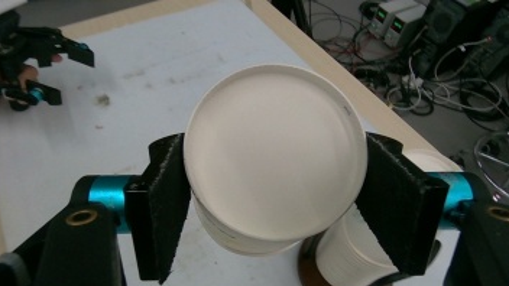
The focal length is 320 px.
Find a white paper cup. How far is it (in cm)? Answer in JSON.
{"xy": [275, 140], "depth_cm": 10.0}
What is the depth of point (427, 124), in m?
1.376
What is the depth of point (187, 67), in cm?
54.1
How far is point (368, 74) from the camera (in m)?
1.535
